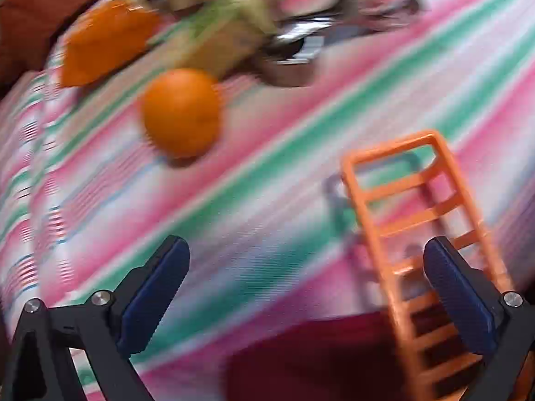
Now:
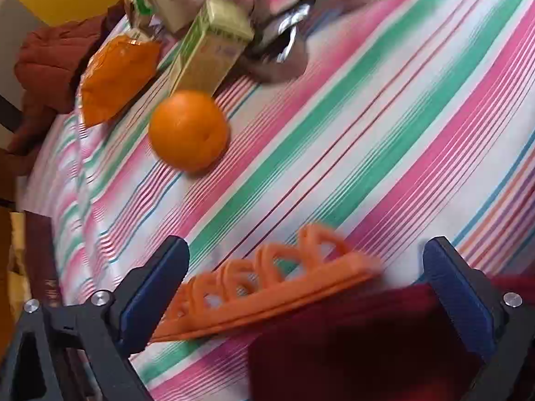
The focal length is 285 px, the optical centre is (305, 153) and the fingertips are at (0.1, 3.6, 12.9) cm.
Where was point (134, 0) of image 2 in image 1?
out of view
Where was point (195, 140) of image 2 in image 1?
[192, 124]
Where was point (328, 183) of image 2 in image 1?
[324, 195]
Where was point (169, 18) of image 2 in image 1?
out of view
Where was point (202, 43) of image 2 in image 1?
[221, 24]
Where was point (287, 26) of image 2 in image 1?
[303, 32]
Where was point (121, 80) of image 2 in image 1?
[108, 46]
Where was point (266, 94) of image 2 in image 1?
[270, 94]
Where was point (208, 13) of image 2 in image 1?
out of view
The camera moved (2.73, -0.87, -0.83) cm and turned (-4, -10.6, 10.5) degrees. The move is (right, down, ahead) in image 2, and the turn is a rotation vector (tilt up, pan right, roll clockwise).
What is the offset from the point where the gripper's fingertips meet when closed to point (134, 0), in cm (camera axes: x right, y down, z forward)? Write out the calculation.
Same point in image 1: out of view, so can't triangulate
Depth ≈ 20.5 cm
Right of the camera ≈ -16.2 cm
Down from the camera ≈ -14.6 cm
Offset = (right, down, depth) - fingertips = (-16.2, -14.6, 20.5) - (0.1, 3.6, 12.9) = (-16.3, -18.2, 7.6) cm
Would the fingertips close on that exact spot? no
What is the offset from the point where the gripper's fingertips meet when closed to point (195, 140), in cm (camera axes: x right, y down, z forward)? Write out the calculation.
Same point in image 1: (192, 124)
Lens distortion: small
Corrected for the turn = (192, 124) rotated by (4, 10.6, -10.5) degrees = (244, 121)
Parallax in x = 244 - 195 = 49 px
Pixels from centre = 244 - 305 = -61 px
Depth = (focal length * move right - pixels from centre * move ahead) / parallax = (285 * 2.73 - (-61) * (-0.83)) / 49 = (778.05 - 50.63) / 49 = 727.42 / 49 = 14.8 cm
Right of the camera ≈ -6.0 cm
Down from the camera ≈ -0.7 cm
Offset = (right, down, depth) - fingertips = (-6.0, -0.7, 14.8) - (0.1, 3.6, 12.9) = (-6.1, -4.3, 1.9) cm
Would the fingertips close on that exact spot? no
